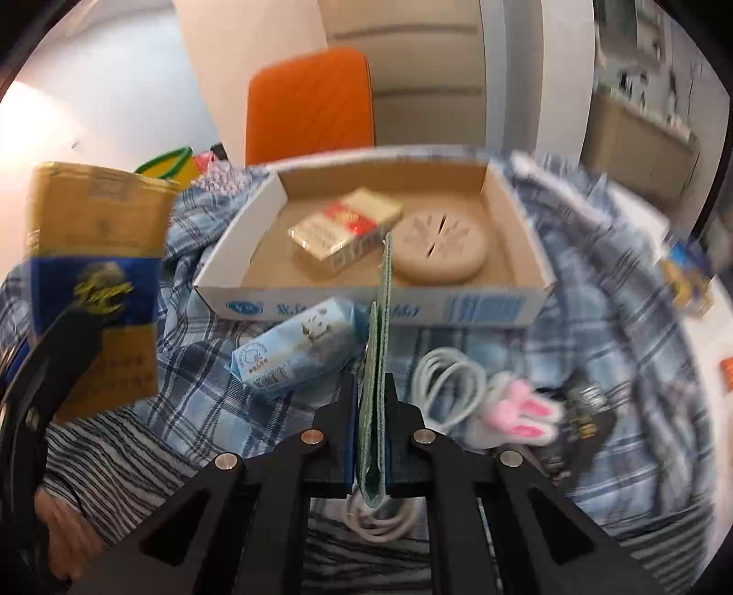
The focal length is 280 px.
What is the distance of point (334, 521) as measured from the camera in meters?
0.12

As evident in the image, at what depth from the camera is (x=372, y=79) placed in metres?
0.72

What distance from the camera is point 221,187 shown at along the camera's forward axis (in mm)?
350

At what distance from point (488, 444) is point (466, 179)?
0.844 ft

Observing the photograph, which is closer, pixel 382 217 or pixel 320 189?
pixel 382 217

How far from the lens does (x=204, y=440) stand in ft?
0.52

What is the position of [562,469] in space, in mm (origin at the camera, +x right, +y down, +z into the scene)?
(100, 82, 100)

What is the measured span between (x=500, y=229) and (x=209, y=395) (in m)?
0.28

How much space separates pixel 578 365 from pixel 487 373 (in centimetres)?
6.6

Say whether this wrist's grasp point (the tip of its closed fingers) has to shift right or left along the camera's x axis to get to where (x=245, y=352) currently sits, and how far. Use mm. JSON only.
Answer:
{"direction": "left", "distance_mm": 68}

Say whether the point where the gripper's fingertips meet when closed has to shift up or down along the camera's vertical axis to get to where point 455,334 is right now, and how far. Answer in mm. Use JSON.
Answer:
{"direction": "up", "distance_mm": 20}

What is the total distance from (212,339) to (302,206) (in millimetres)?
179

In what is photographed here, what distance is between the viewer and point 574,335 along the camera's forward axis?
0.16 meters

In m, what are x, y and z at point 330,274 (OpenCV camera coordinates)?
(-0.029, -0.027, 0.222)

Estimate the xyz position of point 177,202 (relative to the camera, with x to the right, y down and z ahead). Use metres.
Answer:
(-0.281, -0.158, 0.328)

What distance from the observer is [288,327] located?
0.497 ft

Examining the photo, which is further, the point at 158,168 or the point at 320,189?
the point at 158,168

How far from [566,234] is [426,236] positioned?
0.14m

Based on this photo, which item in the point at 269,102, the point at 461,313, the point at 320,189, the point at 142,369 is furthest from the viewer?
the point at 269,102

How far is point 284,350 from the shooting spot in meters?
0.15

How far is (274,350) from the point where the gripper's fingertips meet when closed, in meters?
0.06

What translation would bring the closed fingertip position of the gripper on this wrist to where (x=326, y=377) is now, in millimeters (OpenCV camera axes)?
(-27, 7, 46)

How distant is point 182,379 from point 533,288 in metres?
0.26

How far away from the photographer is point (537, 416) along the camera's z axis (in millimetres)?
114

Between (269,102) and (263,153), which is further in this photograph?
(263,153)

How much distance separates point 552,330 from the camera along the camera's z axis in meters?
0.16

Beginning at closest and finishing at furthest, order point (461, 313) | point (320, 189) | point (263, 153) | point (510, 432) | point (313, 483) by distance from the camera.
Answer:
point (313, 483)
point (510, 432)
point (461, 313)
point (320, 189)
point (263, 153)
